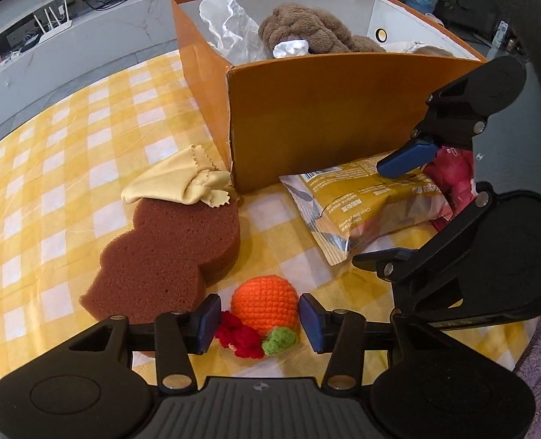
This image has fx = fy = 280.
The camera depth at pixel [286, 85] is 150 mm.
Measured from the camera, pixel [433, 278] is 110 mm away.
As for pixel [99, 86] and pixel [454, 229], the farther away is pixel [99, 86].
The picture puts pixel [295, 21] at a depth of 170 mm.
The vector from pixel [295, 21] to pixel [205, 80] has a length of 82 mm.
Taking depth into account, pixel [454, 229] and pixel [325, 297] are 107 mm apart.
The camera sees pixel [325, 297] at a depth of 186 mm.
